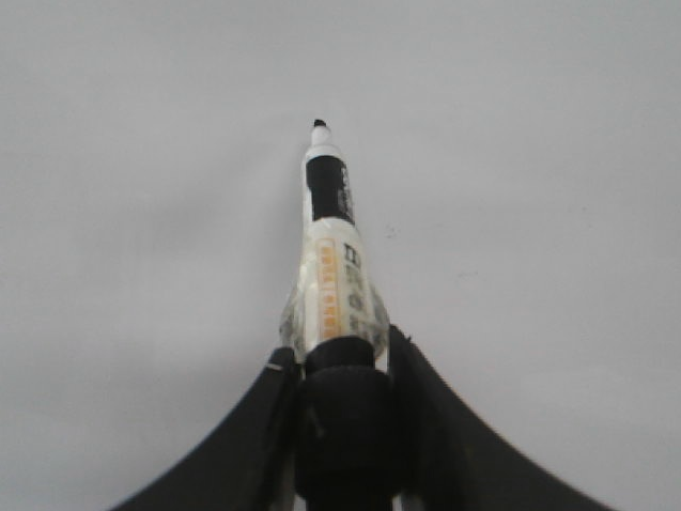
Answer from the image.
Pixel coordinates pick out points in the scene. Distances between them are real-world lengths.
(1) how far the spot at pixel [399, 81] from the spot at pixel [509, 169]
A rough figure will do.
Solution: About 56 mm, straight-line.
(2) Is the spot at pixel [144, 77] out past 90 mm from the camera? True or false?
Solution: True.
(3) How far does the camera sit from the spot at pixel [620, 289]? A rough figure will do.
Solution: That's 230 mm.
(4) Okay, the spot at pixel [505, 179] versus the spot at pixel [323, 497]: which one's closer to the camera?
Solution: The spot at pixel [323, 497] is closer.
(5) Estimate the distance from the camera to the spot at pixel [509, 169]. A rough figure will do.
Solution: The camera is 209 mm from the spot at pixel [509, 169].
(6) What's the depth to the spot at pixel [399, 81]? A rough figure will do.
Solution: It's about 202 mm away.
